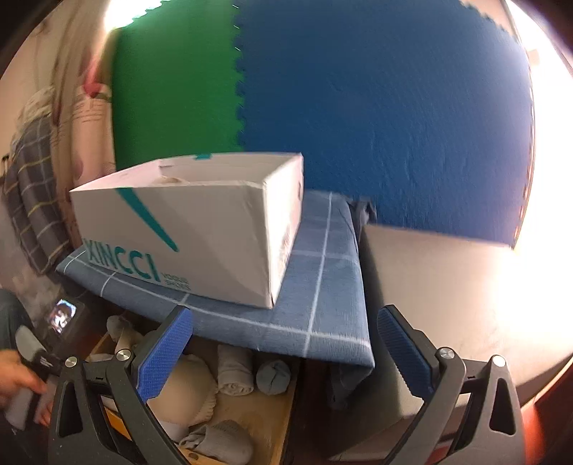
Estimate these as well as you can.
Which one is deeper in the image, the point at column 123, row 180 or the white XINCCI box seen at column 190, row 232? point at column 123, row 180
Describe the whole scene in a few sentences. An open white box with green lettering rests on a blue cloth with pale lines, above an open space holding rolled or bundled items. Large green and blue panels stand behind it, and dark cloth hangs at the left. Two dark gripper fingers with blue inner pads reach in from the bottom of the view.
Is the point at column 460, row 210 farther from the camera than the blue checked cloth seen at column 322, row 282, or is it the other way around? point at column 460, row 210
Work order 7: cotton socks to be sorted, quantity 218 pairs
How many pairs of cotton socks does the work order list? 218 pairs
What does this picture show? It shows a gripper with blue-padded fingers in front of an open white box on a blue cloth, with bundled items stored below.
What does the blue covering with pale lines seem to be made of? It seems to be made of fabric.
